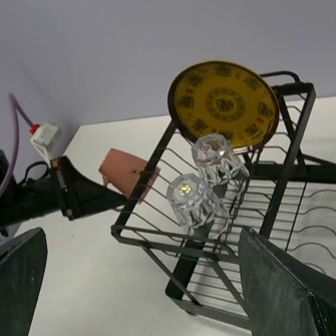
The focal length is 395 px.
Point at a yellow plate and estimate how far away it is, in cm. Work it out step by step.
Pixel: (224, 104)
Edges: (168, 96), (278, 111)
Size in pixels = √((278 − 168)² + (111 − 96)²) = 111 px
Actual size ≈ 14.8 cm
Depth = focal length × actual size ÷ size in pixels = 395 × 14.8 ÷ 111 = 52.7 cm
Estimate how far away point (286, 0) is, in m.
0.691
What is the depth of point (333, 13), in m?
0.679
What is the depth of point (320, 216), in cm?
64.3
